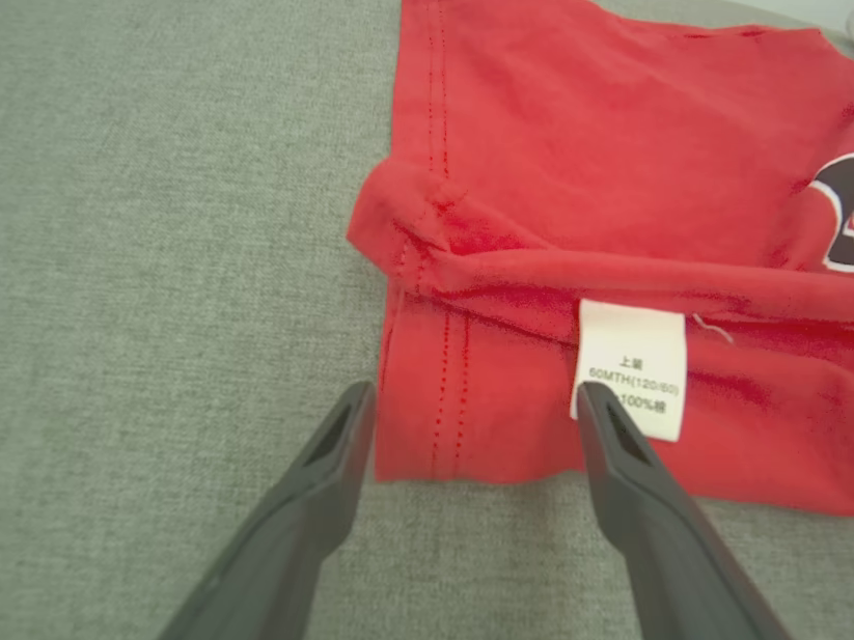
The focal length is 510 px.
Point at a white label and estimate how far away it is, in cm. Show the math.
Pixel: (631, 344)
Endpoints: (578, 363), (686, 378)
Apparent size = √((686 - 578)² + (378 - 363)²) = 109 px
Actual size ≈ 2.5 cm
Depth = focal length · actual size / apparent size = 510 · 2.5 / 109 = 11.7 cm
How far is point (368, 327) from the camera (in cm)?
13.0
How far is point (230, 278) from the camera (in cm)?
13.1
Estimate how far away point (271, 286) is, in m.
0.131
